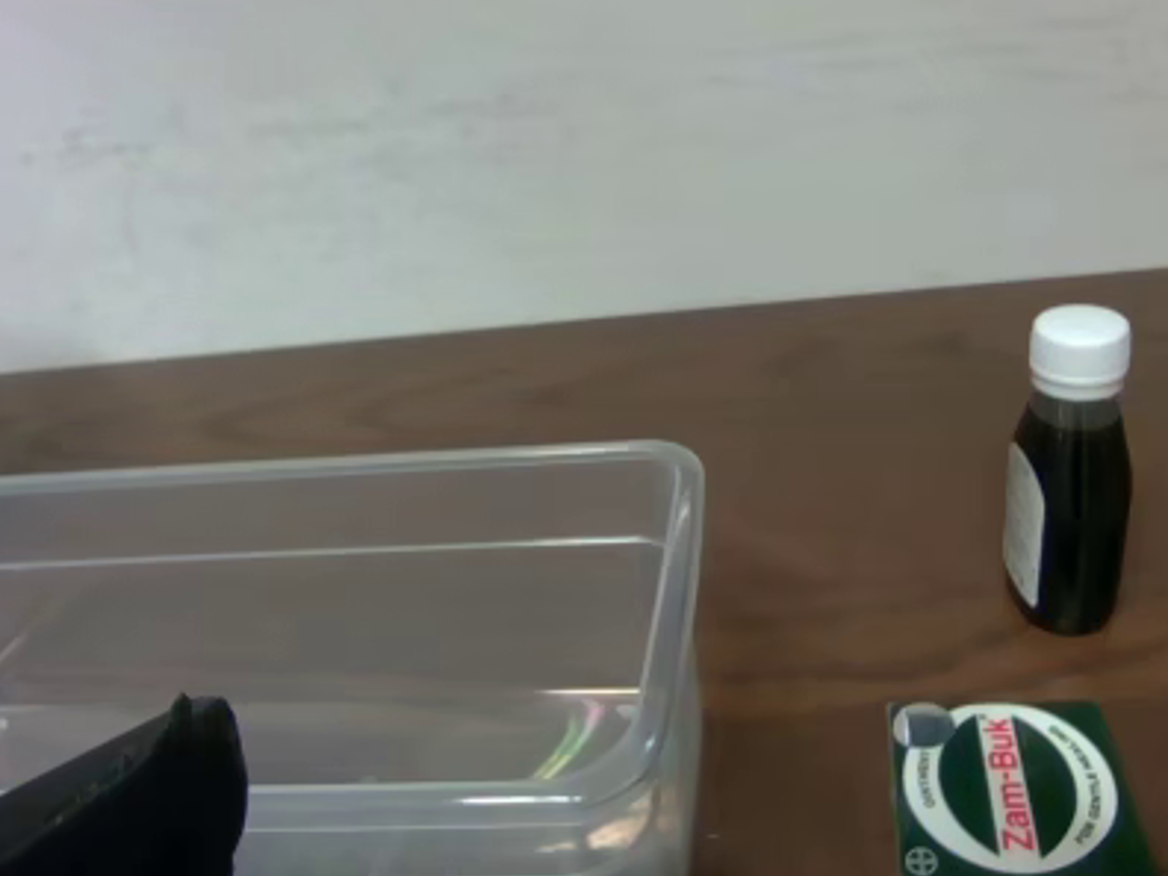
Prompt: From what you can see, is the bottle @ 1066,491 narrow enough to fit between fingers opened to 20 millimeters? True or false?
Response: false

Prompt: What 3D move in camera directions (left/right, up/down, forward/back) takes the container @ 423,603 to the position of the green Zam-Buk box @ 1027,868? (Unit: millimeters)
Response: right by 179 millimeters, down by 49 millimeters, back by 95 millimeters

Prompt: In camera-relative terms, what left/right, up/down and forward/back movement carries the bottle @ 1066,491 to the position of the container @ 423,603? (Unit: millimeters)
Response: left by 215 millimeters, down by 40 millimeters, forward by 22 millimeters

